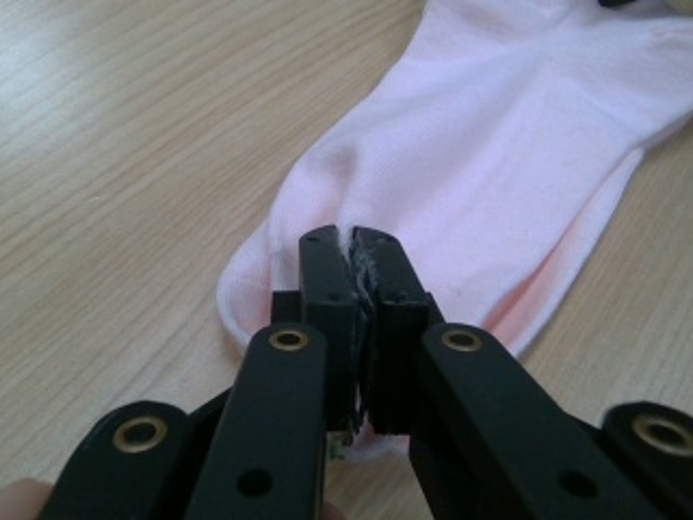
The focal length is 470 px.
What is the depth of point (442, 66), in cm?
15.6
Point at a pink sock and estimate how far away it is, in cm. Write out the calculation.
Pixel: (481, 157)
Edge pixels: (369, 99), (583, 261)
Size in pixels = √((583 - 369)² + (261 - 99)²) = 268 px
Physical size ≈ 7.6 cm
Distance = focal length × physical size / size in pixels = 470 × 7.6 / 268 = 13.3 cm
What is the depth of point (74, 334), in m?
0.109
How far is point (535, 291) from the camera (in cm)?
10.6
